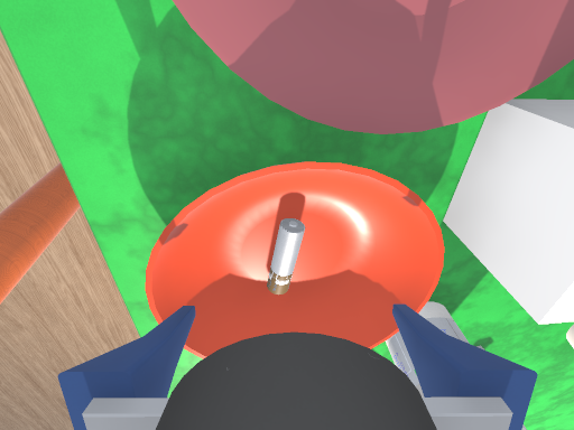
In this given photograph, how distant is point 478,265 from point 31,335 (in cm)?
203.2

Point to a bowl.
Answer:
[335, 269]

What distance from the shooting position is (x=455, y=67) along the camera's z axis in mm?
128

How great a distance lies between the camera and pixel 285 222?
168 millimetres

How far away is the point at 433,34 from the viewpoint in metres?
0.124

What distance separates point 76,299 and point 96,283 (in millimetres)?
154

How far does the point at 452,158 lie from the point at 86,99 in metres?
0.184

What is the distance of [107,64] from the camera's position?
123 millimetres

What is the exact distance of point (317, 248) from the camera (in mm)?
189

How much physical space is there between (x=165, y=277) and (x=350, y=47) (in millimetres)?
138

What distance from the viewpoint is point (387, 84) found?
0.421 ft

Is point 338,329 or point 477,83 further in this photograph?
point 338,329

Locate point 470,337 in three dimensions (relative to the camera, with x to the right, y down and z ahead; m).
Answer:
(0.172, 0.115, 0.281)

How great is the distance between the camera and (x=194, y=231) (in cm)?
15.3

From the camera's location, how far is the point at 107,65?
0.123 m

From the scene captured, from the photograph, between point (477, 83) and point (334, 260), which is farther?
point (334, 260)

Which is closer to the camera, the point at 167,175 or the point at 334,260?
the point at 167,175

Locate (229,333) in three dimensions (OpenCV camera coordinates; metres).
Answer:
(-0.038, 0.079, 0.199)

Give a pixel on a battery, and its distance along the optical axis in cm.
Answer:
[285, 255], 17.0 cm
